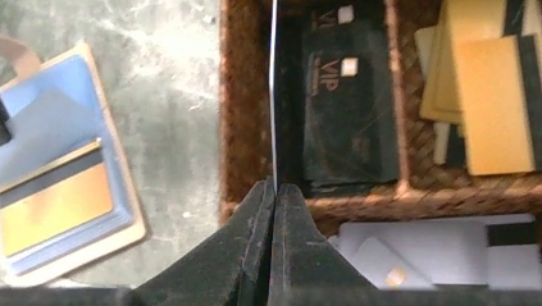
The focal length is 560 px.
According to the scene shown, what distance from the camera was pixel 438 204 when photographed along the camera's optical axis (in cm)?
27.5

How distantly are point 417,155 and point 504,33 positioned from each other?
0.09 metres

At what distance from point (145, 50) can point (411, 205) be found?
0.24 m

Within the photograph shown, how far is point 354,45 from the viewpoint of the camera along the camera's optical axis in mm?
362

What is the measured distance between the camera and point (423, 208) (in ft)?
0.94

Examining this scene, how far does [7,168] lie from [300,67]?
224 millimetres

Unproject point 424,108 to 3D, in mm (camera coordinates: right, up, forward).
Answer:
(97, 28, 345)

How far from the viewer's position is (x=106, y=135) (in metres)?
0.41

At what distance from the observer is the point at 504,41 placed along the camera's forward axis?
33.7 cm

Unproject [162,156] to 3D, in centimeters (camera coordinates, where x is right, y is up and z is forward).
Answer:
(-7.6, -0.2, 39.3)

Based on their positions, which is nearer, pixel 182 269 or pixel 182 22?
pixel 182 269

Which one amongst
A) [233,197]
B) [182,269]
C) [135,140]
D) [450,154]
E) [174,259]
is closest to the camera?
[182,269]

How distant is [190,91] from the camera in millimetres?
399

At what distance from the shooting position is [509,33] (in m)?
0.34

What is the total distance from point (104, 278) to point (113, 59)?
160 millimetres

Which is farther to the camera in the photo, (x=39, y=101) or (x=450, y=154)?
(x=39, y=101)

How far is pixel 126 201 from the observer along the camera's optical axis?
39.3 centimetres

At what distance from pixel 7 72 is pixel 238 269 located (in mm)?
408

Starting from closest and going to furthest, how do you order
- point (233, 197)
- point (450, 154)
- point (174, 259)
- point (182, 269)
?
point (182, 269), point (233, 197), point (450, 154), point (174, 259)

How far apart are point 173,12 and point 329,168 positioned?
0.572ft

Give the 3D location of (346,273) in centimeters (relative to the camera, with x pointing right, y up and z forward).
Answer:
(1.2, -1.9, 8.6)

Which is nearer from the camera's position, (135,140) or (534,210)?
(534,210)

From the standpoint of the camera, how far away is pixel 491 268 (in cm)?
31.1
